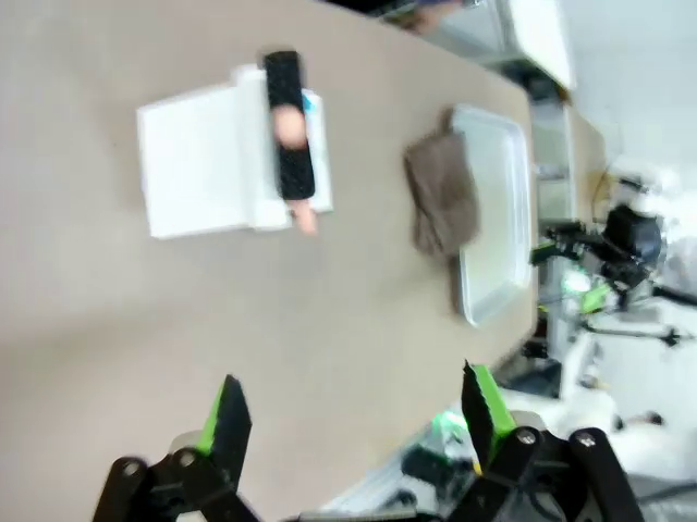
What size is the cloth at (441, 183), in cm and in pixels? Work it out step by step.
Real size: about 17.6 cm
Edge pixels: (436, 135), (450, 255)
Size in pixels = sqrt((450 - 436)^2 + (255 - 135)^2) = 121 px
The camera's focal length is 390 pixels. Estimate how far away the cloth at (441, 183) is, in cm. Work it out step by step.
Depth = focal length * real size / size in pixels = 390 * 17.6 / 121 = 56.7 cm
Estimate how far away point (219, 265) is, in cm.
32.5
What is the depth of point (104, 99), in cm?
23.3
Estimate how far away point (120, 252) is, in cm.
26.0
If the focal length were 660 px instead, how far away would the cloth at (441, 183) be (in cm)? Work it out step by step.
Depth = focal length * real size / size in pixels = 660 * 17.6 / 121 = 96.0 cm
